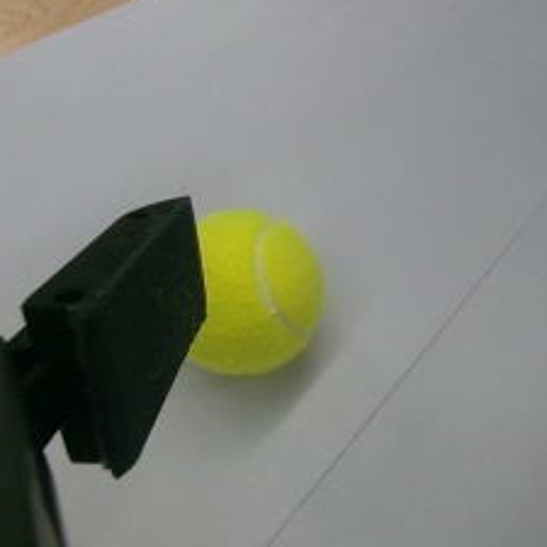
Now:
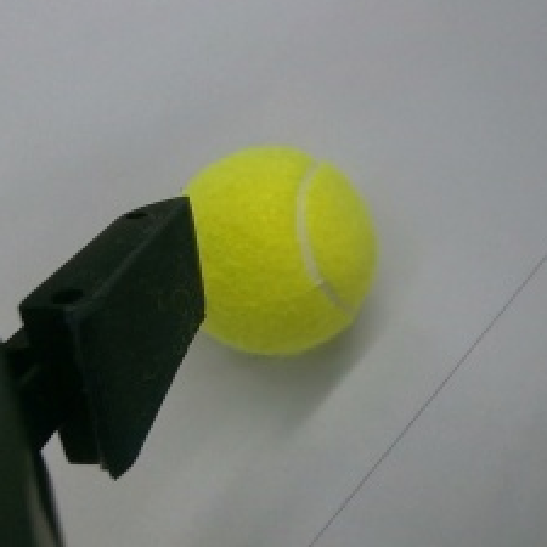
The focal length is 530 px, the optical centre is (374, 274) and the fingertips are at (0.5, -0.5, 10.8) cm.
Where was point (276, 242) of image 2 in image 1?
[240, 281]
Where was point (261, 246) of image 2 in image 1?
[228, 285]
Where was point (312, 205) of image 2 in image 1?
[267, 252]
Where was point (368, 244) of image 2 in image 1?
[315, 282]
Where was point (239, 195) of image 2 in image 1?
[210, 247]
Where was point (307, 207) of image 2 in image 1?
[264, 254]
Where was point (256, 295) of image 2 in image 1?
[225, 323]
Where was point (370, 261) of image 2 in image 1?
[318, 295]
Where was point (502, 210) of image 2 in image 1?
[435, 252]
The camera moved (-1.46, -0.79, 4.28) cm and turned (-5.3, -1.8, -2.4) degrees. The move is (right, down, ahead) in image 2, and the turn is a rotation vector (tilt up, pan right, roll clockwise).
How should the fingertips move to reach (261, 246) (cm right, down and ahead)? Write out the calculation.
Same point in image 1: (228, 285)
Lens distortion: small
Corrected for the turn = (228, 285) rotated by (5.3, 1.8, 2.4) degrees = (246, 230)
Disparity in y = 230 − 246 = -16 px
Pixels from centre = 230 − 274 = -44 px
Depth = (focal length × move down − pixels from centre × move ahead) / disparity = (530 × (-0.79) − (-44) × 4.28) / (-16) = (-418.7 − (-188.32)) / (-16) = -230.38 / (-16) = 14.4 cm
Right of the camera = (x − centre x) × depth / focal length = (261 − 374) × 14.4 / 530 = -3.1 cm
Down from the camera = (y − centre y) × depth / focal length = (246 − 274) × 14.4 / 530 = -0.8 cm
From the fingertips = (right, down, depth) − fingertips = (-3.1, -0.8, 14.4) − (0.5, -0.5, 10.8) = (-3.6, -0.3, 3.6) cm
Between the fingers? no
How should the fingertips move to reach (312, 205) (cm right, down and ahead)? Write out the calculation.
Same point in image 1: (267, 252)
Lens distortion: small
Corrected for the turn = (267, 252) rotated by (5.3, 1.8, 2.4) degrees = (285, 199)
Disparity in x = 285 − 312 = -27 px
Pixels from centre = 285 − 374 = -89 px
Depth = (focal length × move right − pixels from centre × move ahead) / disparity = (530 × (-1.46) − (-89) × 4.28) / (-27) = (-773.8 − (-380.92)) / (-27) = -392.88 / (-27) = 14.6 cm
Right of the camera = (x − centre x) × depth / focal length = (312 − 374) × 14.6 / 530 = -1.7 cm
Down from the camera = (y − centre y) × depth / focal length = (205 − 274) × 14.6 / 530 = -1.9 cm
From the fingertips = (right, down, depth) − fingertips = (-1.7, -1.9, 14.6) − (0.5, -0.5, 10.8) = (-2.2, -1.4, 3.8) cm
Between the fingers? no
